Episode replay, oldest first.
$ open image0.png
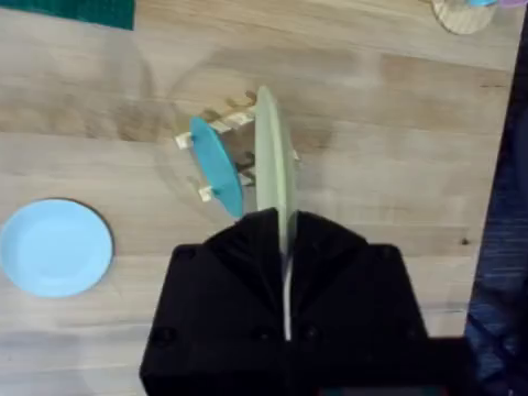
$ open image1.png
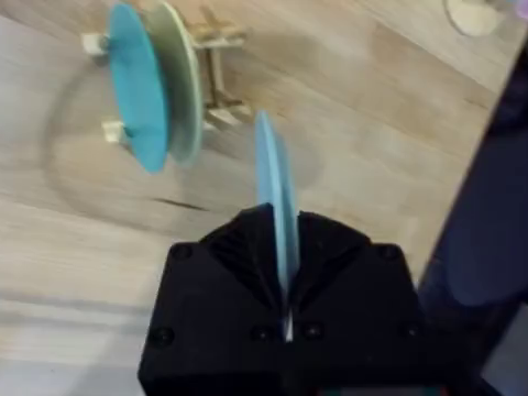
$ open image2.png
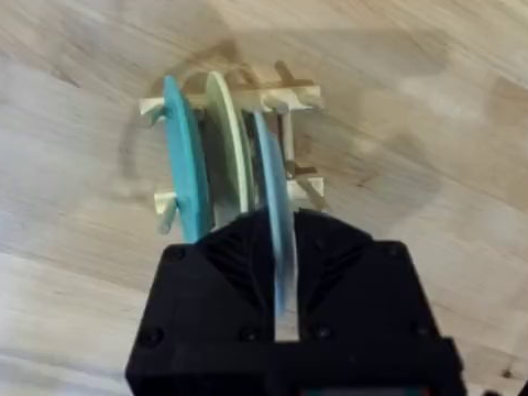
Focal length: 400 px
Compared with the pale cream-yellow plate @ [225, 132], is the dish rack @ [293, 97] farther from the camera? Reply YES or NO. YES
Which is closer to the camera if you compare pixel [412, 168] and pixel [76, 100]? pixel [76, 100]
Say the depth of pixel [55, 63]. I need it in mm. 272mm
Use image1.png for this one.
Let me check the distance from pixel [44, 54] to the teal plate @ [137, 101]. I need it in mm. 91mm
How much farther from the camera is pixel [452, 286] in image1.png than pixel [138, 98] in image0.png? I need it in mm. 669mm
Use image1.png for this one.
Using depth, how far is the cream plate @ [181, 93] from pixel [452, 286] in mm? 1091mm
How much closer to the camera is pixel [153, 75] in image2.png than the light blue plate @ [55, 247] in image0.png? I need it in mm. 179mm
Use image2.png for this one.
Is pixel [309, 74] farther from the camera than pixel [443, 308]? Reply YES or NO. NO
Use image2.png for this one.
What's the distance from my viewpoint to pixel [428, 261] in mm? 355mm
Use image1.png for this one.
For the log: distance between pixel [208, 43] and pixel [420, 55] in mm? 241mm
